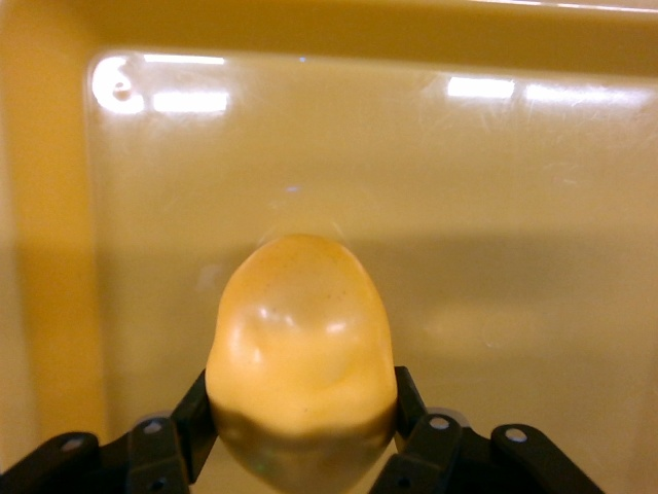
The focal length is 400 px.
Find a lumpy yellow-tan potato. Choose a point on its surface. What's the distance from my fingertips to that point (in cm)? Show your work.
Where the fingertips would meet: at (307, 402), depth ≈ 16.4 cm
Lumpy yellow-tan potato: at (300, 375), depth ≈ 11.6 cm
Forward = object depth - fingertip depth = 11.6 - 16.4 = -4.8 cm
Right of the fingertips ≈ 0.1 cm
Down from the fingertips ≈ -2.6 cm
Distance = √(forward² + right² + down²) = √((-4.8)² + 0.1² + (-2.6)²) = 5.5 cm
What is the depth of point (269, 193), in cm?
16.3
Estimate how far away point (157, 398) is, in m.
0.176
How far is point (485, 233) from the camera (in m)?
0.170
